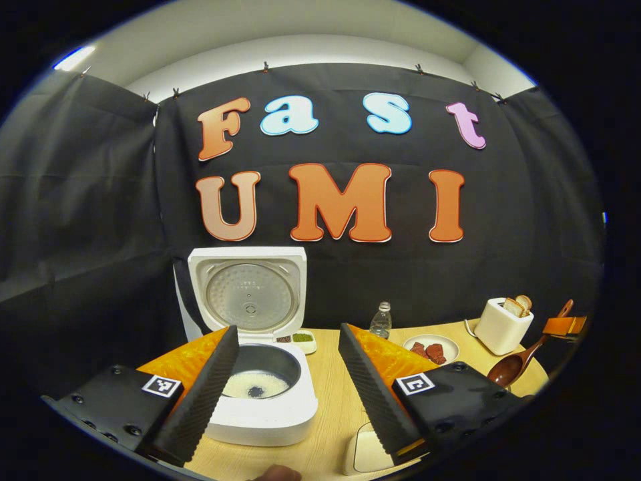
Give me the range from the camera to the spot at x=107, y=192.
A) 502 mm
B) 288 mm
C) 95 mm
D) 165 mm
A) 502 mm
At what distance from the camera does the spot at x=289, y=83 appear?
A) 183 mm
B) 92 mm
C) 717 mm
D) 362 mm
C) 717 mm
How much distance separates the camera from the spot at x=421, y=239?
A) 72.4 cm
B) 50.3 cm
A) 72.4 cm
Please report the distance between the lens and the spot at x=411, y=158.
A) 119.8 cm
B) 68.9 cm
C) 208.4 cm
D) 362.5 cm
B) 68.9 cm
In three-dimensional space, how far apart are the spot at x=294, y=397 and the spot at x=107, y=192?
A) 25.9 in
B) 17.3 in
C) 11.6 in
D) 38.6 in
D) 38.6 in
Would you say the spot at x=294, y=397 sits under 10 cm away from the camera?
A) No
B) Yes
A) No
